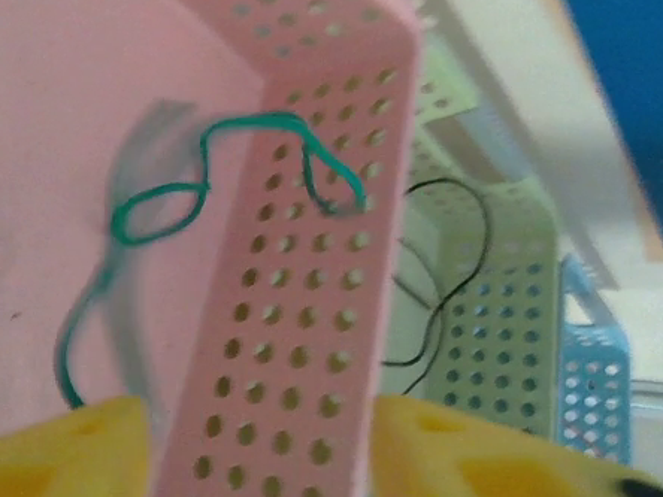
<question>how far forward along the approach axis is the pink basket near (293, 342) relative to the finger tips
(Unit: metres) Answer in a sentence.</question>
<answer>Along the gripper's pointing direction, the pink basket near (293, 342) lies ahead of the fingertips by 0.104 metres.</answer>
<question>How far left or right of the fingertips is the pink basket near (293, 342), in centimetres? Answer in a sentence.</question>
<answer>Relative to the jaws, the side-to-side position of the pink basket near (293, 342) is 1.4 centimetres to the right.</answer>
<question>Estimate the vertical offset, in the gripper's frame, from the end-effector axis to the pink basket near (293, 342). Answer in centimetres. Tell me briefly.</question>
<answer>Move 6.6 centimetres down.</answer>
